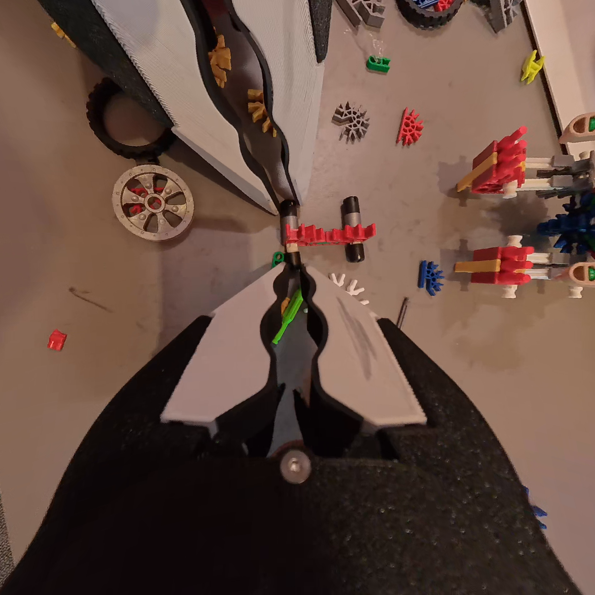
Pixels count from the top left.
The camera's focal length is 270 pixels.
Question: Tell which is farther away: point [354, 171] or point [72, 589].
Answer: point [354, 171]

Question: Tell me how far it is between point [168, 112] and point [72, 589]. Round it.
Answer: 13 centimetres

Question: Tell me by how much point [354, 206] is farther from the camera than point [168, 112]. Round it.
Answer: 5 centimetres

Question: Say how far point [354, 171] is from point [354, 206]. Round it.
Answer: 3 centimetres

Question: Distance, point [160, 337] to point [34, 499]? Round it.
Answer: 10 centimetres

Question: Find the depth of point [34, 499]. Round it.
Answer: 13 centimetres

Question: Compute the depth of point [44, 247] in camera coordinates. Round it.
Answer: 14 centimetres

